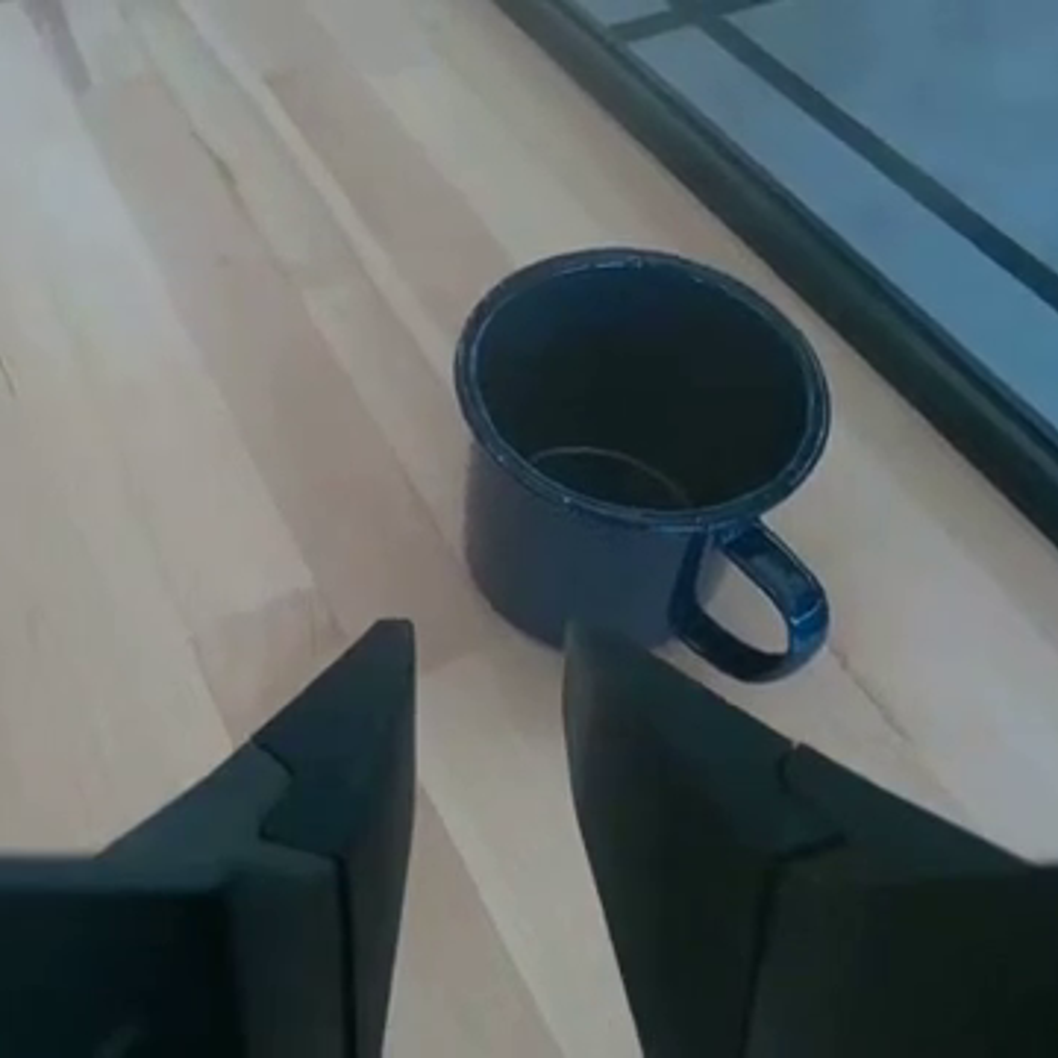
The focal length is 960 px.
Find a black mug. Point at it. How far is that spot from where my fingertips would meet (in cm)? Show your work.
Where the fingertips would meet: pixel (493, 692), depth: about 10.9 cm
Black mug: pixel (642, 392), depth: about 32.2 cm
Forward = object depth - fingertip depth = 32.2 - 10.9 = 21.3 cm
Right of the fingertips: about 7.1 cm
Down from the fingertips: about -6.5 cm
Distance = sqrt(forward^2 + right^2 + down^2) = sqrt(21.3^2 + 7.1^2 + (-6.5)^2) = 23.4 cm
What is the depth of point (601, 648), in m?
0.096
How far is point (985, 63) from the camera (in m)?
1.872
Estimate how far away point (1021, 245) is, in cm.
159.3
